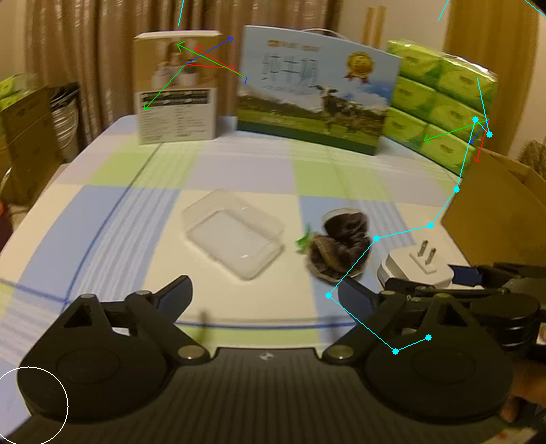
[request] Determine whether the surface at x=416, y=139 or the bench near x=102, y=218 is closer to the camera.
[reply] the bench near x=102, y=218
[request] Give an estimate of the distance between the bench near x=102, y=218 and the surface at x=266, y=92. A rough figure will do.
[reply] 33 centimeters
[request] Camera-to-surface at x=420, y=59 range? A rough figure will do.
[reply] 40 centimeters
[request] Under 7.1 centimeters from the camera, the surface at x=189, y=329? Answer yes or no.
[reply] no
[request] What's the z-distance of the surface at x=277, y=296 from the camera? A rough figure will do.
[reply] 21 centimeters
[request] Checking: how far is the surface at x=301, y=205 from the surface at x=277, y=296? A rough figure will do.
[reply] 13 centimeters
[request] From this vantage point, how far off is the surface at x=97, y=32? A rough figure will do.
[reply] 82 centimeters
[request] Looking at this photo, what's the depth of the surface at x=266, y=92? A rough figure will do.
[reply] 41 centimeters
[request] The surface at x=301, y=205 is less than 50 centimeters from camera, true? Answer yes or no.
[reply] yes
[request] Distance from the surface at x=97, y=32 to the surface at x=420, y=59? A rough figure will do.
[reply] 142 centimeters
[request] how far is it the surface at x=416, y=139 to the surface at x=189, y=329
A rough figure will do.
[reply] 59 centimeters
